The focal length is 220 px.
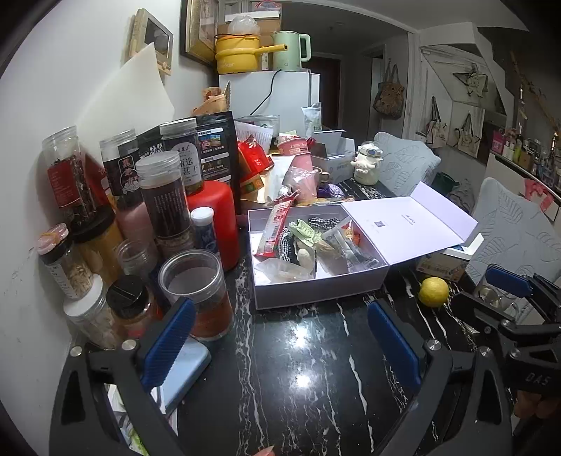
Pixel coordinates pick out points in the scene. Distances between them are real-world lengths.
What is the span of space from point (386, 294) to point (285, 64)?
1100mm

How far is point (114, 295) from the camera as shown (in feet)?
0.67

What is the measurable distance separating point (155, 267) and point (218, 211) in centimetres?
13.0

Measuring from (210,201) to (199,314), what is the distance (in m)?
0.17

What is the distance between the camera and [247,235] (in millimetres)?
495

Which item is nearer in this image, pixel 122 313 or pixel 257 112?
pixel 122 313

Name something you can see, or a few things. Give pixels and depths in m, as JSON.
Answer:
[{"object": "red snack packet", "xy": [275, 228], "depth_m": 0.421}, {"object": "checked cloth", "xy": [289, 242], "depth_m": 0.386}]

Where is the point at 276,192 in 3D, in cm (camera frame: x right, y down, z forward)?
(-0.8, -10.9, 51.7)

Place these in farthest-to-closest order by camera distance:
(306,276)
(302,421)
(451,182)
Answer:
1. (451,182)
2. (306,276)
3. (302,421)

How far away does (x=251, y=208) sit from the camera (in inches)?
19.76

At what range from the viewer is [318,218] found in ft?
1.63

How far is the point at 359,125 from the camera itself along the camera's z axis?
2969 millimetres

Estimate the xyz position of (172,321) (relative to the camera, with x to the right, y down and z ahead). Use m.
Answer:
(-0.048, 0.038, 0.083)

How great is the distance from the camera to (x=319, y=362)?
0.839 feet

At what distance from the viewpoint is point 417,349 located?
0.205ft

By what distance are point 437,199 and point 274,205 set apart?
16.49 inches

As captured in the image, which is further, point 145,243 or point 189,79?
point 189,79

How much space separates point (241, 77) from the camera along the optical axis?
2.762ft
